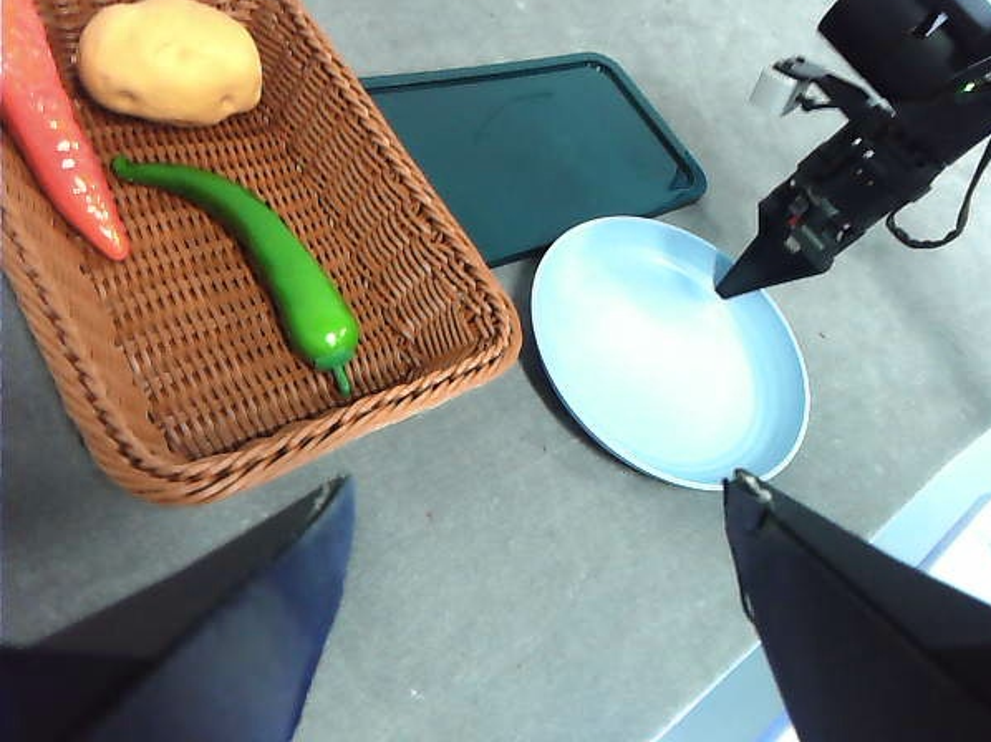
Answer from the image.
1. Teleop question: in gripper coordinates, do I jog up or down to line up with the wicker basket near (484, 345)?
down
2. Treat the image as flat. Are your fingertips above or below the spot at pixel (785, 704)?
above
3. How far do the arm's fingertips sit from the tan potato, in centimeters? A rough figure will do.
37 cm
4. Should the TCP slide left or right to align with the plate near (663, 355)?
right
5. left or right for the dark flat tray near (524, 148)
left
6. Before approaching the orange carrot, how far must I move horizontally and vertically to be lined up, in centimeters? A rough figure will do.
23 cm to the left, then 4 cm up
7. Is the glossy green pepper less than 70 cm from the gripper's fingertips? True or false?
true
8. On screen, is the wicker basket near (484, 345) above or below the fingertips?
above
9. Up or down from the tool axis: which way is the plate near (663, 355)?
down
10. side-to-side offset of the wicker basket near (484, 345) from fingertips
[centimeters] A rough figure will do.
3 cm to the left
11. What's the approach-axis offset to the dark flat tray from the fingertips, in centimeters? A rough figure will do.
45 cm
